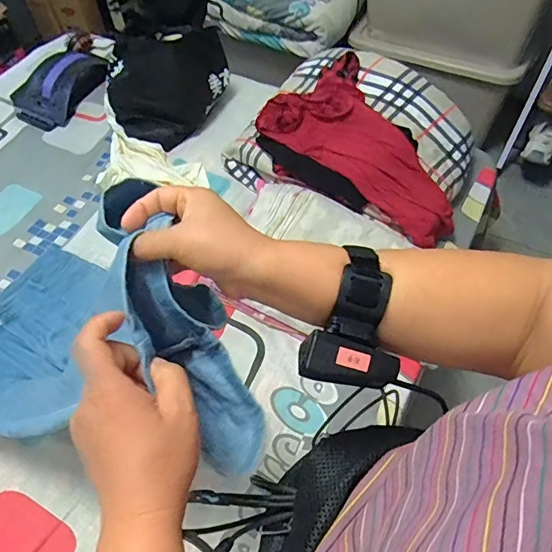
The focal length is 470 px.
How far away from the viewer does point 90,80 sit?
155.0 centimetres

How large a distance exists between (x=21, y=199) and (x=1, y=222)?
0.309 feet

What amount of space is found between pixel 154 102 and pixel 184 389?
114.6cm

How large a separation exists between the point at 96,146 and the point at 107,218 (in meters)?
1.172

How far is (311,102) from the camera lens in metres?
1.143

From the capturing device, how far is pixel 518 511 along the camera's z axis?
201 mm

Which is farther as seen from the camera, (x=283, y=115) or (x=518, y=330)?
(x=283, y=115)

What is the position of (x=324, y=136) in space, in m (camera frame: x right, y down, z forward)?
(0.112, -0.320, 1.072)

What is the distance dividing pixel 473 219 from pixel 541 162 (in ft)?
2.820

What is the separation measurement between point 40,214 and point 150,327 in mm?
1041

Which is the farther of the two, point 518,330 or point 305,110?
point 305,110

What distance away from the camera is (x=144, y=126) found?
52.70 inches

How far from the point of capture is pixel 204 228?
33.8cm

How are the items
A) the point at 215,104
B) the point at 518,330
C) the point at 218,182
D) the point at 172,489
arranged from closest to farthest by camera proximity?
the point at 172,489 < the point at 518,330 < the point at 218,182 < the point at 215,104

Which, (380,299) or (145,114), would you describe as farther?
(145,114)

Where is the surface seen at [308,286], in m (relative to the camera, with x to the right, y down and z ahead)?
(0.023, 0.007, 0.334)

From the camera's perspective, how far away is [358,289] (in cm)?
32.8

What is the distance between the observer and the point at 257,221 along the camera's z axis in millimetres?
1085

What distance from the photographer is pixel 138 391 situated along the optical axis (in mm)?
293

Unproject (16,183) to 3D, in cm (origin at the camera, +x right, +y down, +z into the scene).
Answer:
(-75.7, -27.0, 136.4)

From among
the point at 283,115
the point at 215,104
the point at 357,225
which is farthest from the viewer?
the point at 215,104

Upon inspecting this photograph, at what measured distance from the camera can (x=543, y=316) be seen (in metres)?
0.320

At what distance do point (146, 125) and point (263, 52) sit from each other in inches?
36.40
